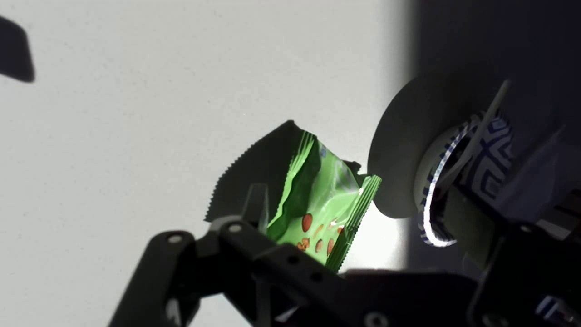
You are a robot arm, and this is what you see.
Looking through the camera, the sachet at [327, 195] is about 23.8 centimetres away.
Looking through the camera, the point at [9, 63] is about 13.8 centimetres away.
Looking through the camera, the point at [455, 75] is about 31.8 centimetres away.
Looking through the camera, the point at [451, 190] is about 15.6 centimetres away.
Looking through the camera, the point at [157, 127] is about 18.0 centimetres away.
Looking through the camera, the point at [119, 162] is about 17.5 centimetres away.
